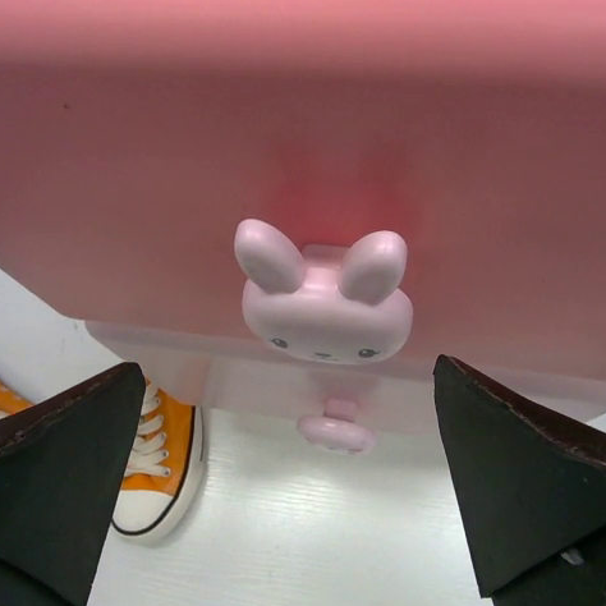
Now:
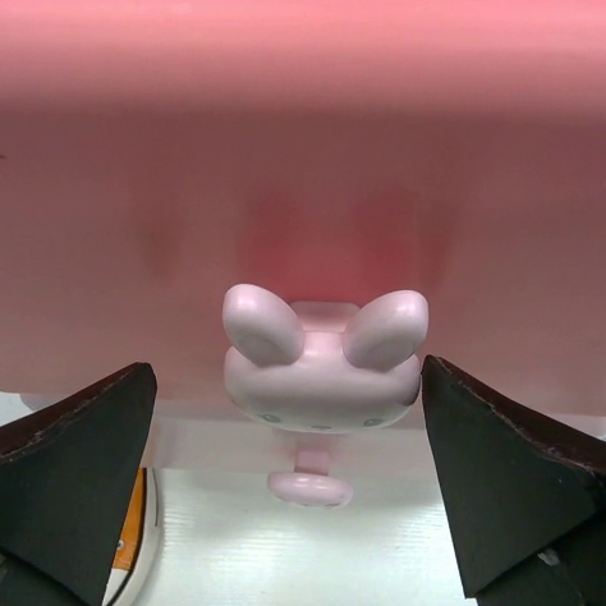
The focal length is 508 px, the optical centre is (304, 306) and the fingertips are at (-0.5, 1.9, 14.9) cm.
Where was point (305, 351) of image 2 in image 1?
[305, 282]
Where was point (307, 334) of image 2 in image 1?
[308, 268]
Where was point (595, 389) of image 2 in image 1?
[605, 357]
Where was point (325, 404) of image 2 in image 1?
[323, 331]
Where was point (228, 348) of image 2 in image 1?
[246, 280]
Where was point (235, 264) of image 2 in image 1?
[258, 208]
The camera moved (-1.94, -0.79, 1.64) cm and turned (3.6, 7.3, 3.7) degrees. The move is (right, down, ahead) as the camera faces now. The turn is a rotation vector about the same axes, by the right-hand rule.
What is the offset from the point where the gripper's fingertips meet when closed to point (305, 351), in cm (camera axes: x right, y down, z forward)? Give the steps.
Same point in image 1: (305, 282)
Lens distortion: small
Without the rotation = (305, 282) rotated by (-3.6, -7.3, -3.7) degrees = (239, 316)
Parallax in x = 239 − 305 = -66 px
Pixels from centre = 239 − 304 = -65 px
Depth = (focal length × move right − pixels from centre × move ahead) ÷ parallax = (508 × (-1.94) − (-65) × 1.64) ÷ (-66) = (-985.52 − (-106.6)) ÷ (-66) = -878.92 ÷ (-66) = 13.3 cm
Right of the camera = (x − centre x) × depth ÷ focal length = (305 − 304) × 13.3 ÷ 508 = 0.0 cm
Down from the camera = (y − centre y) × depth ÷ focal length = (351 − 306) × 13.3 ÷ 508 = 1.2 cm
From the fingertips = (right, down, depth) − fingertips = (0.0, 1.2, 13.3) − (-0.5, 1.9, 14.9) = (0.5, -0.7, -1.6) cm
Would the fingertips close on that exact spot? maybe
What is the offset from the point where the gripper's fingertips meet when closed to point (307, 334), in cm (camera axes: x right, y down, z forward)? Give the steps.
Same point in image 1: (308, 268)
Lens distortion: small
Without the rotation = (308, 268) rotated by (-3.6, -7.3, -3.7) degrees = (242, 302)
Parallax in x = 242 − 307 = -65 px
Pixels from centre = 242 − 304 = -62 px
Depth = (focal length × move right − pixels from centre × move ahead) ÷ parallax = (508 × (-1.94) − (-62) × 1.64) ÷ (-65) = (-985.52 − (-101.68)) ÷ (-65) = -883.84 ÷ (-65) = 13.6 cm
Right of the camera = (x − centre x) × depth ÷ focal length = (307 − 304) × 13.6 ÷ 508 = 0.1 cm
Down from the camera = (y − centre y) × depth ÷ focal length = (334 − 306) × 13.6 ÷ 508 = 0.7 cm
From the fingertips = (right, down, depth) − fingertips = (0.1, 0.7, 13.6) − (-0.5, 1.9, 14.9) = (0.6, -1.2, -1.3) cm
Would the fingertips close on that exact spot? maybe
